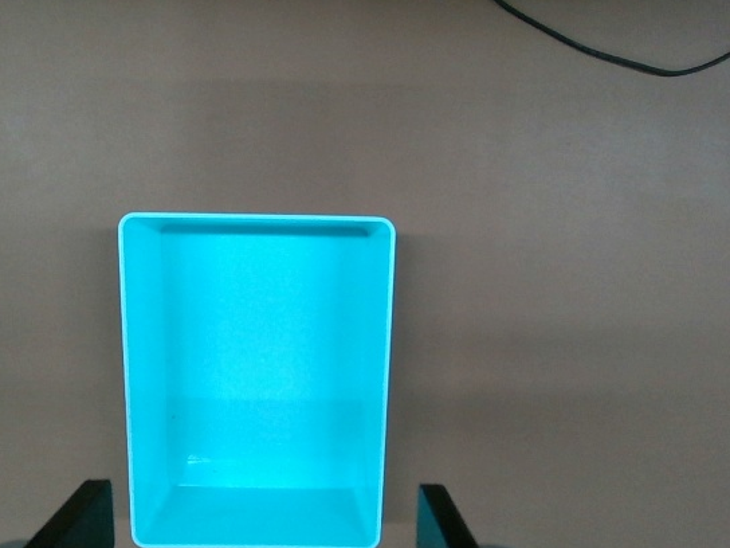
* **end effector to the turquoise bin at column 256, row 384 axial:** 40.4 cm
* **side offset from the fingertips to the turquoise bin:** Left: 3.7 cm
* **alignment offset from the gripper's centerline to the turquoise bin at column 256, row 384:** Left: 3.7 cm / down: 7.5 cm
